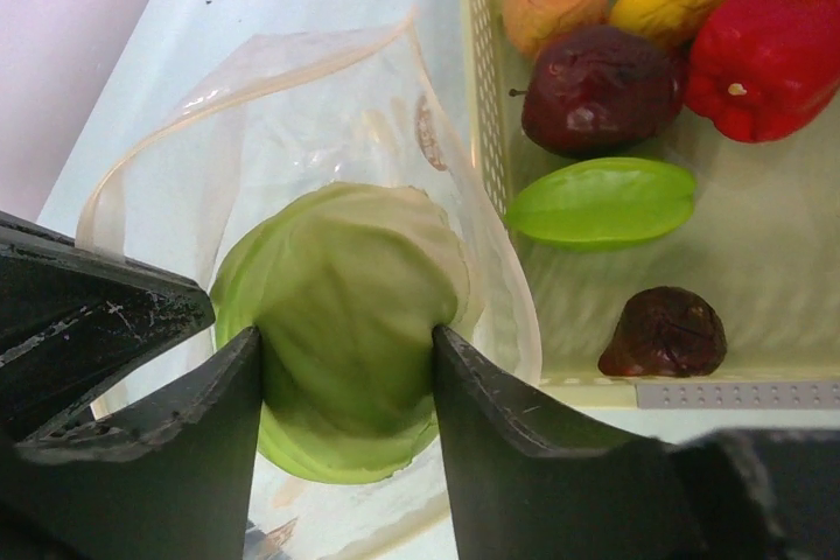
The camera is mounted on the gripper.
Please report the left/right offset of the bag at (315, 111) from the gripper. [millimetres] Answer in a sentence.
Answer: The lateral offset of the bag at (315, 111) from the gripper fingertips is 30 mm left.
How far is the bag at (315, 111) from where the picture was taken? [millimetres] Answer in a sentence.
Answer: From where the picture was taken, the bag at (315, 111) is about 419 mm away.
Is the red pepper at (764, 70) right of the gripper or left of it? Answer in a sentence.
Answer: The lateral correction needed for the red pepper at (764, 70) is to the right.
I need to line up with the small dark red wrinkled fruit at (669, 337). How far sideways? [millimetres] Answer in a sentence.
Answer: In the left-right direction, the small dark red wrinkled fruit at (669, 337) is displaced from the claw by 162 mm right.
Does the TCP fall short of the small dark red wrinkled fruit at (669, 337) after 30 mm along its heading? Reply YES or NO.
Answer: YES
